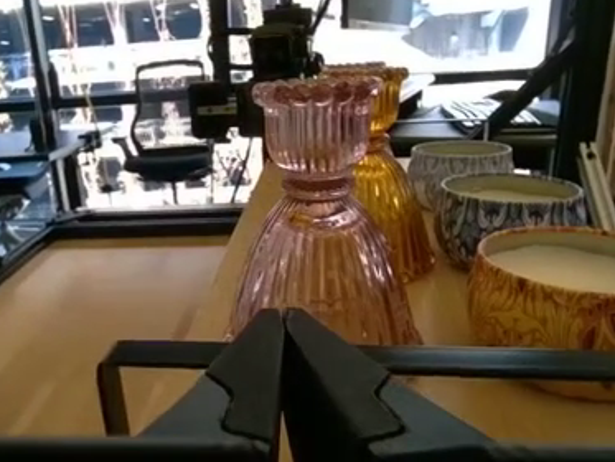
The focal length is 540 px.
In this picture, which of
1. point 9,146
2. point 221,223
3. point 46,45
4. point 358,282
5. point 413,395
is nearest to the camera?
point 413,395

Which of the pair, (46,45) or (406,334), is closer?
(406,334)

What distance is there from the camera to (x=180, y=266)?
26.66 inches

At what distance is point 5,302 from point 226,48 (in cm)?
86.2

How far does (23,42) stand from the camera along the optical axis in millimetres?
3172

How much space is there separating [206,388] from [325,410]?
16 millimetres

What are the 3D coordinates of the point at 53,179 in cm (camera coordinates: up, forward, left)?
(28.7, 276.4, 139.7)

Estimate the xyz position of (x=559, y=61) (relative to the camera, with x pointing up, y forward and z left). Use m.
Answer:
(0.221, 0.756, -0.325)

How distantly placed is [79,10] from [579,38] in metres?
3.196

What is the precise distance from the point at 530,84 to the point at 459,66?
9.178 ft

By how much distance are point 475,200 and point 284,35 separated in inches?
16.83

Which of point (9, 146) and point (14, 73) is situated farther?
point (14, 73)

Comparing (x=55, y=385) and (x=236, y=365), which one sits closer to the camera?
(x=236, y=365)

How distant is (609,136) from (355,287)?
12.587 ft

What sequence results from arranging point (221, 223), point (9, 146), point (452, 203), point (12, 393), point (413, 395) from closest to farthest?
point (413, 395) → point (452, 203) → point (12, 393) → point (221, 223) → point (9, 146)

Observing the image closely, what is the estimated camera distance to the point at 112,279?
63.5 centimetres

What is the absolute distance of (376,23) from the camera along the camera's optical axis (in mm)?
1301

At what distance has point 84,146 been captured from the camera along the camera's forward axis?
2.321 m

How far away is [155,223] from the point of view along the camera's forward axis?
791 millimetres

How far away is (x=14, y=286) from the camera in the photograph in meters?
0.611

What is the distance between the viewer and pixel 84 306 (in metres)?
0.562

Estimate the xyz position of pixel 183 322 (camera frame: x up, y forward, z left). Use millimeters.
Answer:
(-93, 529, 127)

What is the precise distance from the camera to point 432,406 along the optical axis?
0.224 feet
